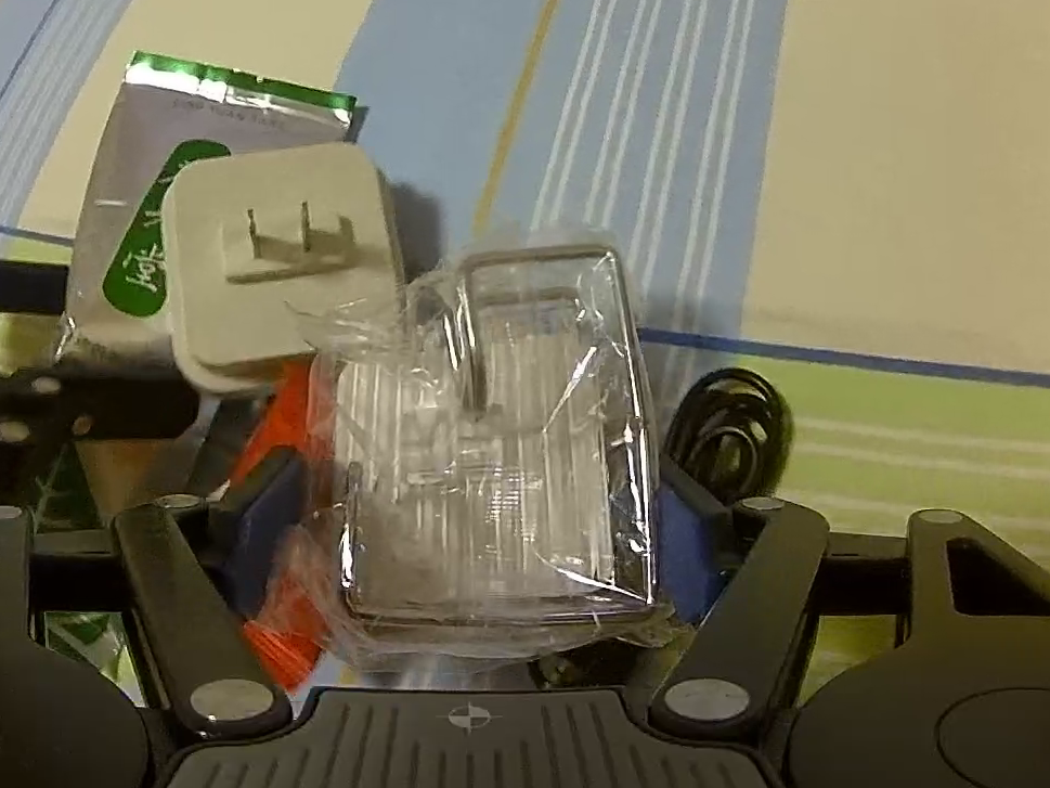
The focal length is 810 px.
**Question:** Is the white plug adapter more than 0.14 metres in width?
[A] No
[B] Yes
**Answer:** A

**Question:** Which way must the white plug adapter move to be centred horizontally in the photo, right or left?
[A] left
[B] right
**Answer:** B

